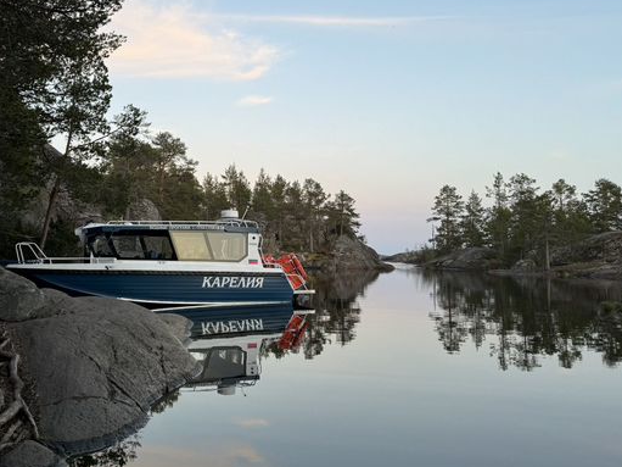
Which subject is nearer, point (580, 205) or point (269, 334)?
point (269, 334)

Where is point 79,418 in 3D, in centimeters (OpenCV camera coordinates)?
(-309, 247, 864)

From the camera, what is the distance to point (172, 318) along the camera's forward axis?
18.0m

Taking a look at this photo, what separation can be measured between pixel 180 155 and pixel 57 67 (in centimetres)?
5475

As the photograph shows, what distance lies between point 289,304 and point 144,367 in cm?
1465

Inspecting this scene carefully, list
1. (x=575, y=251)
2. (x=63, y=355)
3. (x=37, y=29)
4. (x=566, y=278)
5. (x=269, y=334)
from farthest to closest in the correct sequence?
(x=575, y=251) → (x=566, y=278) → (x=269, y=334) → (x=37, y=29) → (x=63, y=355)

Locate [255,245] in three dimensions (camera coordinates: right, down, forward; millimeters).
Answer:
(-2089, 445, 24109)

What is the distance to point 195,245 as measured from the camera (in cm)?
2248

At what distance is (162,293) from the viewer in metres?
21.4

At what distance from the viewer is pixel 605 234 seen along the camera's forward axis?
69.7 meters

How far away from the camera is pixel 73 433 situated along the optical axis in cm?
838

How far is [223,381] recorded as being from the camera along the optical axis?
12952 millimetres

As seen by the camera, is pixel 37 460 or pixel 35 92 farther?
pixel 35 92

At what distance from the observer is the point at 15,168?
21.0 m

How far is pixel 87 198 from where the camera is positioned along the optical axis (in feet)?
86.8

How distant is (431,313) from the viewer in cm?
2804

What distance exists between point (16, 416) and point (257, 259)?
16.4m

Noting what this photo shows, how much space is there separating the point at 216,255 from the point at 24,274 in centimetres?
644

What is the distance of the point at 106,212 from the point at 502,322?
59.2 feet

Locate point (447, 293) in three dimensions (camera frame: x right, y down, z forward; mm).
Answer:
(8490, 3706, 41985)

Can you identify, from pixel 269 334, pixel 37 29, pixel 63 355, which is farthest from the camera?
pixel 269 334

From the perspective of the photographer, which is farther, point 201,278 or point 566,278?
point 566,278

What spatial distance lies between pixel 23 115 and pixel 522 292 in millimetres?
32183
